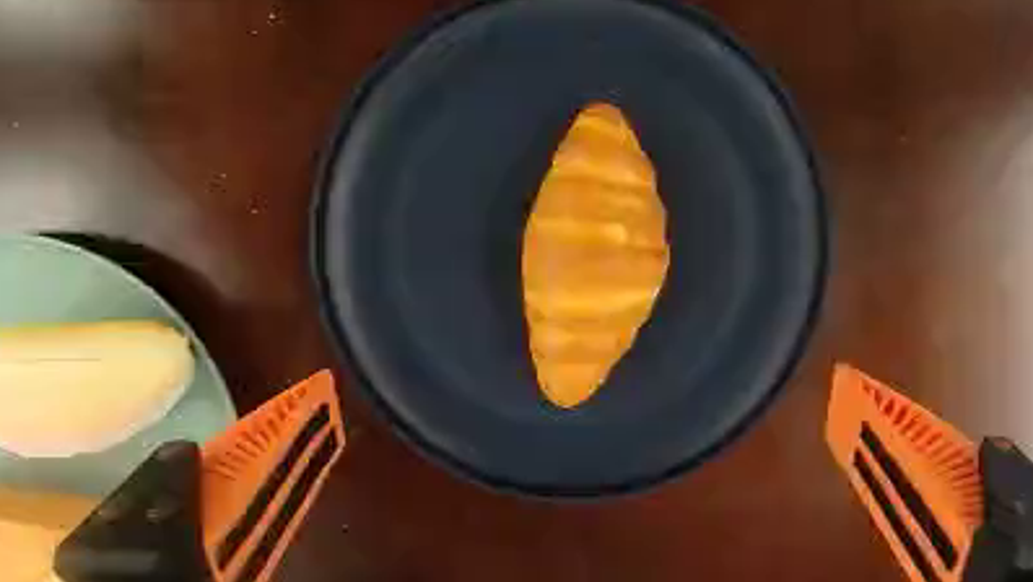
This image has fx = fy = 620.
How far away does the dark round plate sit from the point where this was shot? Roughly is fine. 317 mm
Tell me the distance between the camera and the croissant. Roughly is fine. 272 mm
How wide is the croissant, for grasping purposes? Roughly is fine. 66 mm
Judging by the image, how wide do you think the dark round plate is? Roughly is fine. 252 mm
